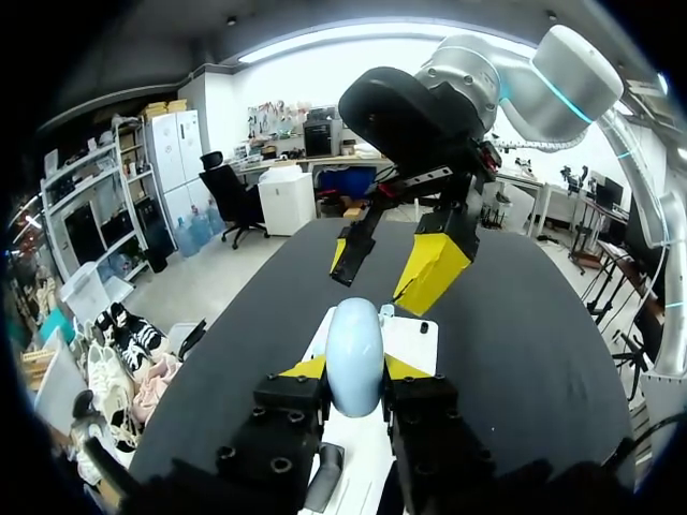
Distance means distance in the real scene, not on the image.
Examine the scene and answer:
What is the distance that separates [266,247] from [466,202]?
2.37m

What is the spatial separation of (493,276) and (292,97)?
3.40 m

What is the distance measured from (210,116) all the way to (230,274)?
255.9 centimetres

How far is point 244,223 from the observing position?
2325mm

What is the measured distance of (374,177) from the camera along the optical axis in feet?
8.47

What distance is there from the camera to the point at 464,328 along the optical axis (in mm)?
295

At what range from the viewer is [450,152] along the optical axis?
0.377ft

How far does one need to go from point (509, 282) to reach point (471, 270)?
8.3 centimetres

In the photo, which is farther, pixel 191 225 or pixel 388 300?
pixel 191 225

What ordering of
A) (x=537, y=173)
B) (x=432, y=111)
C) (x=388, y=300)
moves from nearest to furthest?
(x=432, y=111)
(x=388, y=300)
(x=537, y=173)

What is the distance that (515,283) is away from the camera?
372mm

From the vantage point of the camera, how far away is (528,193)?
75.71 inches

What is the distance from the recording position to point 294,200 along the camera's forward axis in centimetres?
204.0

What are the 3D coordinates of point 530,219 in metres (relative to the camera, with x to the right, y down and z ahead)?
(1.923, -0.570, 1.959)

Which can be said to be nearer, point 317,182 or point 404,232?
point 404,232

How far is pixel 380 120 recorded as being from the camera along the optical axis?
13.4 centimetres

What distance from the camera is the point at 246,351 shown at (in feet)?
0.90

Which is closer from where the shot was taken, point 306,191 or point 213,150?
point 306,191

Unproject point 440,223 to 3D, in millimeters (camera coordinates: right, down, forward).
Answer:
(38, -21, 98)

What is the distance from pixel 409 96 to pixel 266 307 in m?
0.35

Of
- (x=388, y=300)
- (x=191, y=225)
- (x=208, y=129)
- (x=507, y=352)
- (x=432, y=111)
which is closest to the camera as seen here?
(x=432, y=111)

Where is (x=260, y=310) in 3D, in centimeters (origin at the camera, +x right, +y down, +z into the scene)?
(-16.2, 6.6, 34.4)

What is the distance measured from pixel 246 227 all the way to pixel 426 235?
2720 mm
